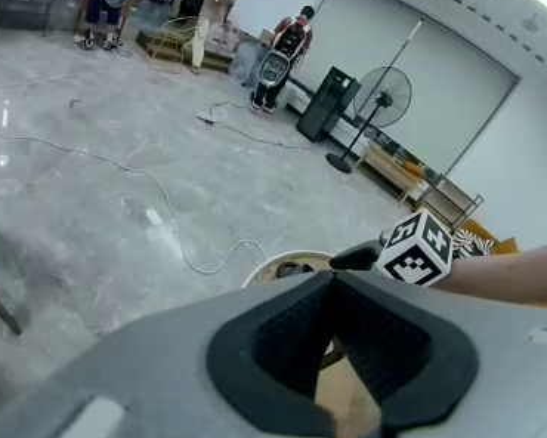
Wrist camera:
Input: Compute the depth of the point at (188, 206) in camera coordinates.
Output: About 1339 mm.
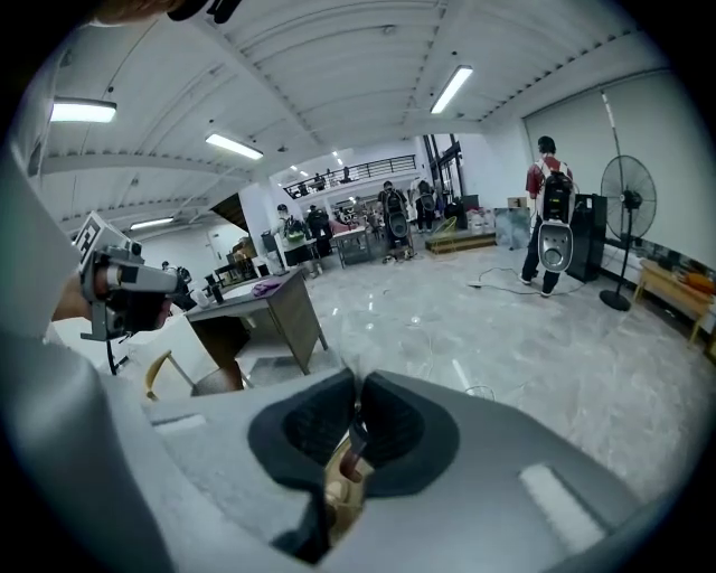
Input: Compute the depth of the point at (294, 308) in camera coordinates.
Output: About 1074 mm.
